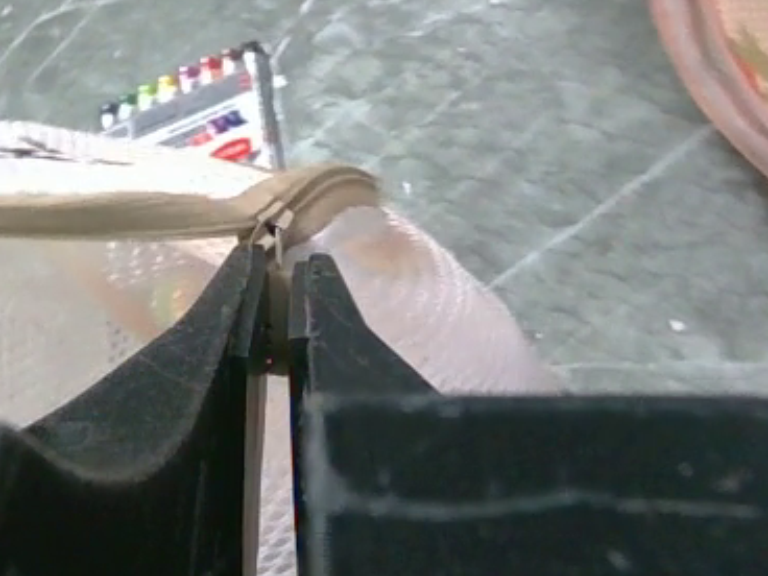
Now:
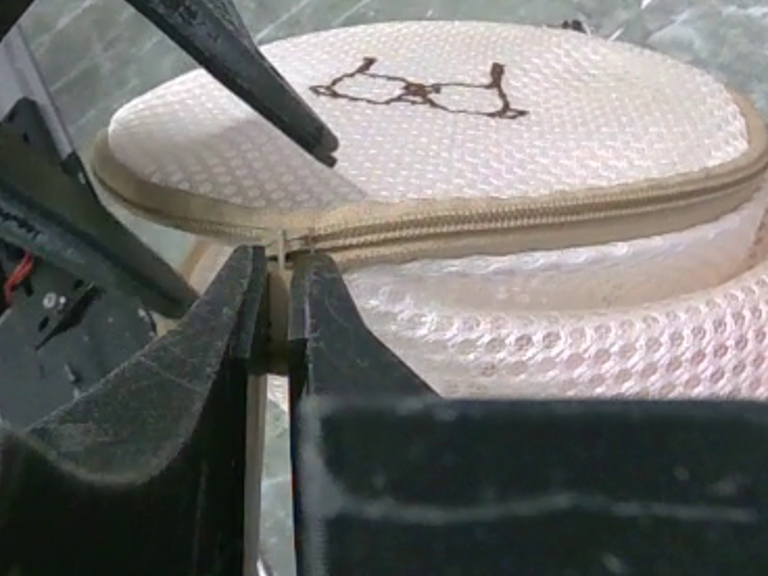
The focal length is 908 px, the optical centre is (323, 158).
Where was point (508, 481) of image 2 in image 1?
on the gripper
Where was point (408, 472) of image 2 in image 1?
on the gripper
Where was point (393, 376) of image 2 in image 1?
on the gripper
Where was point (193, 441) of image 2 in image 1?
on the gripper
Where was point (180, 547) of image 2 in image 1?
on the gripper
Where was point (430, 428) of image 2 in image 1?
on the gripper
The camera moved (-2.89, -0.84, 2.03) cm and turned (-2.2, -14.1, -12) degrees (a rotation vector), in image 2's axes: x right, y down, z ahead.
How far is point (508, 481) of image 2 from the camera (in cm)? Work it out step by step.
Match in image 1: it moves with the camera, so can't triangulate
Estimated depth: about 3.2 cm
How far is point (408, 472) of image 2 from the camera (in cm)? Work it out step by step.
Match in image 1: it moves with the camera, so can't triangulate
Estimated depth: about 3.2 cm
